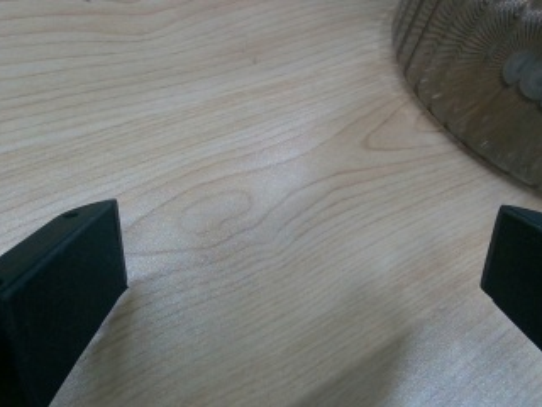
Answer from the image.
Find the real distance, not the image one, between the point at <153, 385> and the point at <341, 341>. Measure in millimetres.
Looks like 51 millimetres.
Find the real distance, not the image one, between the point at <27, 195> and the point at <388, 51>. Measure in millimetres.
Looks like 169 millimetres.
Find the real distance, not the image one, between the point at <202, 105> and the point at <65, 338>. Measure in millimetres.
Looks like 100 millimetres.
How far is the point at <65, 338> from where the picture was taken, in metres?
The camera is 0.066 metres from the point at <65, 338>.
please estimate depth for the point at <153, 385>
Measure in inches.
3.5 inches or so.
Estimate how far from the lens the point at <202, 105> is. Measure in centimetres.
It's roughly 14.3 centimetres from the lens.
